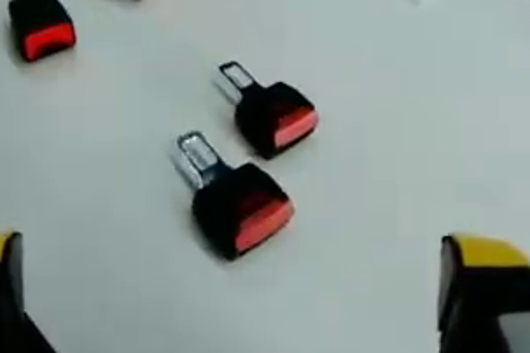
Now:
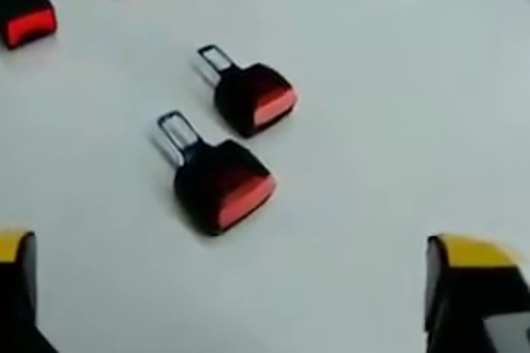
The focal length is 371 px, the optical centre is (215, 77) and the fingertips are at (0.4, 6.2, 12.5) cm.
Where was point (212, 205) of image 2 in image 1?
[231, 228]
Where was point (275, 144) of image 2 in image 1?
[296, 165]
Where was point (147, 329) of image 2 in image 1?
out of view
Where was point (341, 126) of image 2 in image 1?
[362, 146]
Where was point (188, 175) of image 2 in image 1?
[206, 198]
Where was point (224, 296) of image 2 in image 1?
[240, 321]
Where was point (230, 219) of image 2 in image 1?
[248, 243]
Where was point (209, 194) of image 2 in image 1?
[227, 218]
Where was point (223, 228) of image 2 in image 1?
[240, 252]
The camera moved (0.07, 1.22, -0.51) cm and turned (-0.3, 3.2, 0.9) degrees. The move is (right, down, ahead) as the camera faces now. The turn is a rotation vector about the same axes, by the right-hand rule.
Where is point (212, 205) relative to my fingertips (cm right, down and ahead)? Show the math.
Same point in image 1: (231, 228)
Lens distortion: too large to triangulate
Depth ≈ 20.3 cm
Right of the camera ≈ -0.1 cm
Down from the camera ≈ 7.3 cm
Offset = (right, down, depth) − fingertips = (-0.1, 7.3, 20.3) − (0.4, 6.2, 12.5) = (-0.5, 1.1, 7.8) cm
Would closing now pinch that exact spot? no
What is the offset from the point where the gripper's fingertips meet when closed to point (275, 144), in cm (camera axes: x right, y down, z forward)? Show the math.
Same point in image 1: (296, 165)
Lens distortion: too large to triangulate
Depth ≈ 27.0 cm
Right of the camera = (x − centre x) × depth / focal length = (275 − 215) × 27.0 / 371 = 4.4 cm
Down from the camera = (y − centre y) × depth / focal length = (144 − 77) × 27.0 / 371 = 4.9 cm
Offset = (right, down, depth) − fingertips = (4.4, 4.9, 27.0) − (0.4, 6.2, 12.5) = (4.0, -1.3, 14.5) cm
Would closing now pinch that exact spot? no
